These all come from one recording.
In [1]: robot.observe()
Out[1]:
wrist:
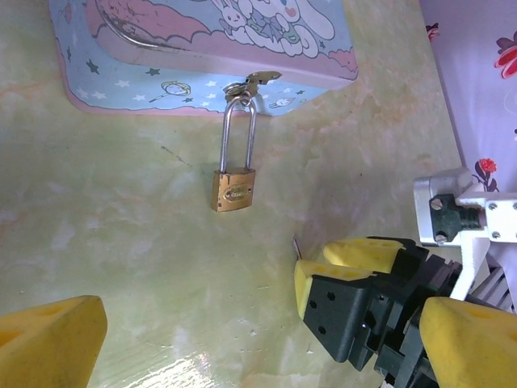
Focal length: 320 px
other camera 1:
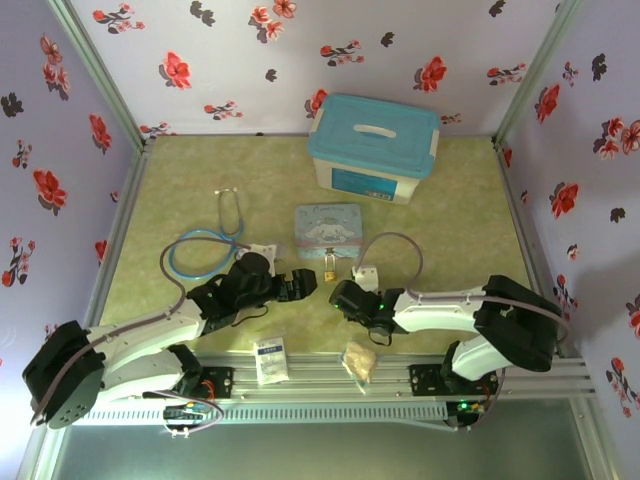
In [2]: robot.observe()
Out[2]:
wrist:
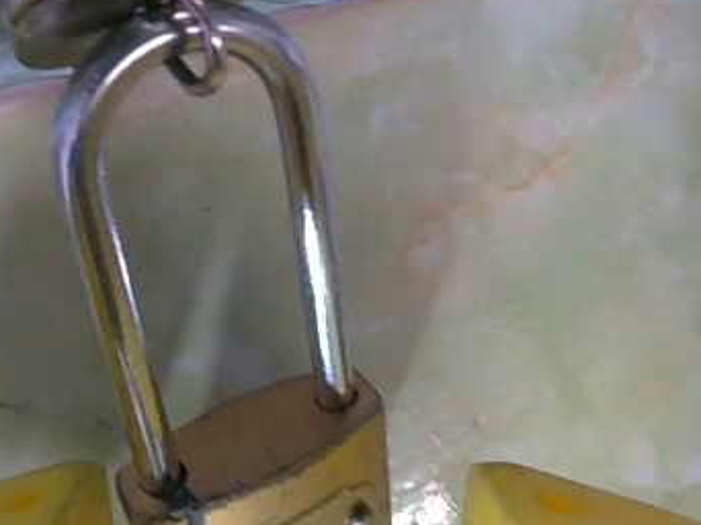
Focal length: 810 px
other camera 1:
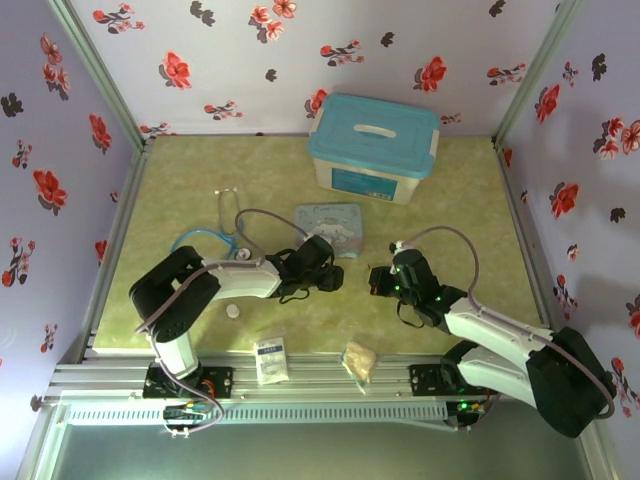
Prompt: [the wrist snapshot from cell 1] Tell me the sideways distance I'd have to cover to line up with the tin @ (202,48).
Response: Left 27 mm.

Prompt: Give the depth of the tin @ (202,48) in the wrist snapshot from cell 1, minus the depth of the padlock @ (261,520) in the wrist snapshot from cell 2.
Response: 53 mm.

